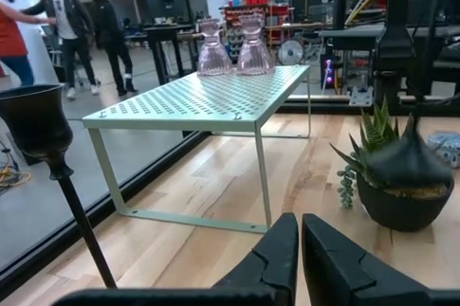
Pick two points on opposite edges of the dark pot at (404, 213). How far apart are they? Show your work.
Actual size ≈ 8.5 cm
Opposite edges: (362, 203), (443, 205)
Size in the image = √((443 - 362)² + (205 - 203)²) = 81 px
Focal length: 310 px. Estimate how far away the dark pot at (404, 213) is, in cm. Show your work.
Distance = focal length × actual size / size in the image = 310 × 8.5 / 81 = 32.5 cm
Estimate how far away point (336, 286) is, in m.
0.068
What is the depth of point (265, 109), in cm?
33.7
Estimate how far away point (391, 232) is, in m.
0.353
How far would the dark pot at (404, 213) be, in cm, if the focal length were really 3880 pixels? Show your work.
Distance = focal length × actual size / size in the image = 3880 × 8.5 / 81 = 407.2 cm
